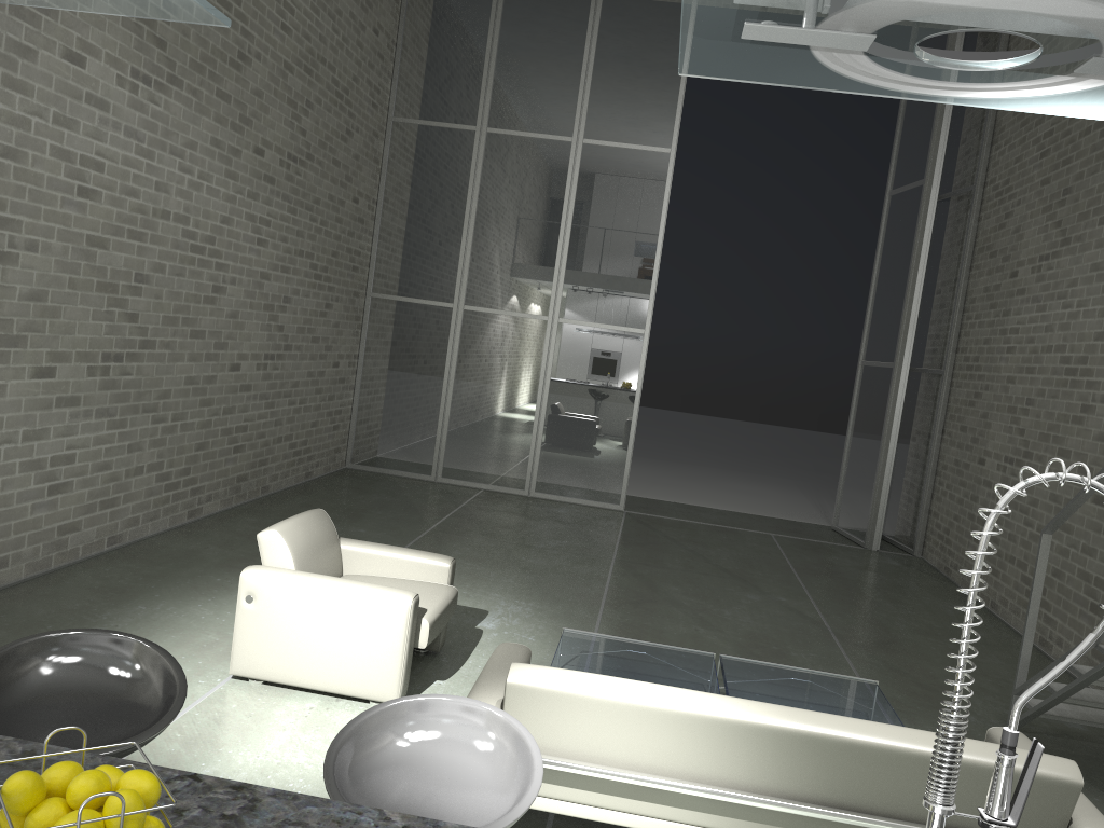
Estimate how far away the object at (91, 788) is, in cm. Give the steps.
Edge pixels: (66, 790), (112, 790)
Real size ≈ 6.0 cm
Size in the image = 112 − 66 = 46 px
Focal length ≈ 960 px
Distance = focal length × real size / size in the image = 960 × 6.0 / 46 = 125.2 cm
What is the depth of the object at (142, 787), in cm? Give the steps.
Edge pixels: (121, 775), (160, 797)
Real size ≈ 5.8 cm
Size in the image = √((160 − 121)² + (797 − 775)²) = 45 px
Distance = focal length × real size / size in the image = 960 × 5.8 / 45 = 123.7 cm
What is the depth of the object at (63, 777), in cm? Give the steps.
Edge pixels: (43, 772), (83, 771)
Real size ≈ 5.3 cm
Size in the image = √((83 − 43)² + (772 − 771)²) = 40 px
Distance = focal length × real size / size in the image = 960 × 5.3 / 40 = 127.2 cm
